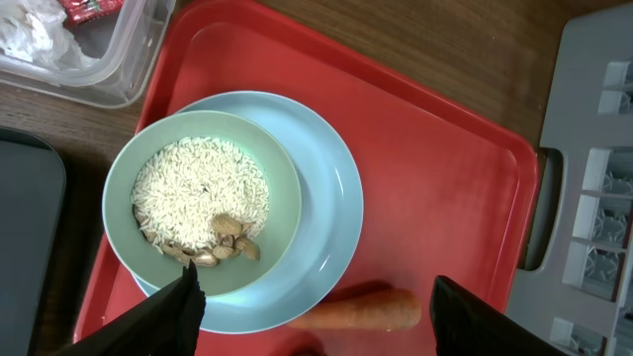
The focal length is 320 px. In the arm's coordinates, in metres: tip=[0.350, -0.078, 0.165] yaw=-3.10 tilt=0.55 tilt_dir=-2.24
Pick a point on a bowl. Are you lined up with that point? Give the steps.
Bowl: at (154, 267)
Where the gripper would land: (238, 214)
Error right in the image ≈ -0.055 m
Error up in the image ≈ -0.030 m
Image right, in the arm's axes = (cos(yaw), sin(yaw)) = (cos(-3.10), sin(-3.10)) = (-0.999, -0.042)
Image up, in the arm's axes = (-sin(yaw), cos(yaw)) = (0.042, -0.999)
Move = error right × image right + error up × image up = -0.055 × (-0.999, -0.042) + (-0.030) × (0.042, -0.999) = (0.054, 0.032) m
New position = tip + move = (0.350, -0.078) + (0.054, 0.032) = (0.404, -0.046) m
Length of the move = √(0.054² + 0.032²) = 0.063 m
Lined up (within 0.02 m)? 0.063 ≥ 0.02, so no
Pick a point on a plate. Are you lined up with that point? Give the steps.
Plate: at (244, 311)
Where the gripper would land: (238, 214)
Error right in the image ≈ 0.007 m
Error up in the image ≈ -0.082 m
Image right, in the arm's axes = (cos(yaw), sin(yaw)) = (cos(-3.10), sin(-3.10)) = (-0.999, -0.042)
Image up, in the arm's axes = (-sin(yaw), cos(yaw)) = (0.042, -0.999)
Move = error right × image right + error up × image up = 0.007 × (-0.999, -0.042) + (-0.082) × (0.042, -0.999) = (-0.010, 0.082) m
New position = tip + move = (0.350, -0.078) + (-0.010, 0.082) = (0.340, 0.004) m
Length of the move = √((-0.010)² + 0.082²) = 0.083 m
Lined up (within 0.02 m)? 0.083 ≥ 0.02, so no
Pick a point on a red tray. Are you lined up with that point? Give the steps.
Red tray: at (447, 166)
Where the gripper would land: (238, 214)
Error right in the image ≈ 0.218 m
Error up in the image ≈ 0.036 m
Image right, in the arm's axes = (cos(yaw), sin(yaw)) = (cos(-3.10), sin(-3.10)) = (-0.999, -0.042)
Image up, in the arm's axes = (-sin(yaw), cos(yaw)) = (0.042, -0.999)
Move = error right × image right + error up × image up = 0.218 × (-0.999, -0.042) + 0.036 × (0.042, -0.999) = (-0.216, -0.045) m
New position = tip + move = (0.350, -0.078) + (-0.216, -0.045) = (0.134, -0.123) m
Length of the move = √((-0.216)² + (-0.045)²) = 0.221 m
Lined up (within 0.02 m)? 0.221 ≥ 0.02, so no
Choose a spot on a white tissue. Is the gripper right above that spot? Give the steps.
White tissue: at (36, 40)
Where the gripper would land: (238, 214)
Error right in the image ≈ -0.116 m
Error up in the image ≈ 0.107 m
Image right, in the arm's axes = (cos(yaw), sin(yaw)) = (cos(-3.10), sin(-3.10)) = (-0.999, -0.042)
Image up, in the arm's axes = (-sin(yaw), cos(yaw)) = (0.042, -0.999)
Move = error right × image right + error up × image up = -0.116 × (-0.999, -0.042) + 0.107 × (0.042, -0.999) = (0.120, -0.102) m
New position = tip + move = (0.350, -0.078) + (0.120, -0.102) = (0.470, -0.180) m
Length of the move = √(0.120² + (-0.102)²) = 0.157 m
Lined up (within 0.02 m)? 0.157 ≥ 0.02, so no
